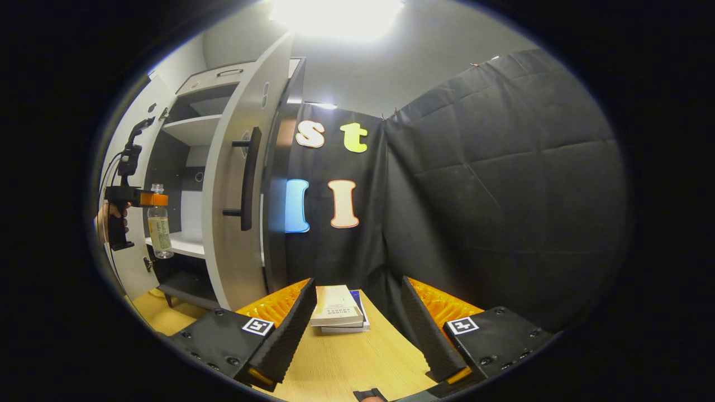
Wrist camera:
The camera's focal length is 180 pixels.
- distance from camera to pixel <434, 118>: 784 millimeters
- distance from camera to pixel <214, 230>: 156 millimeters
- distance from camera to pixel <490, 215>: 530 millimeters
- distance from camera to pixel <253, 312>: 78 millimeters
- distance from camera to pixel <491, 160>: 515 millimeters
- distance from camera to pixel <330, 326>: 464 millimeters
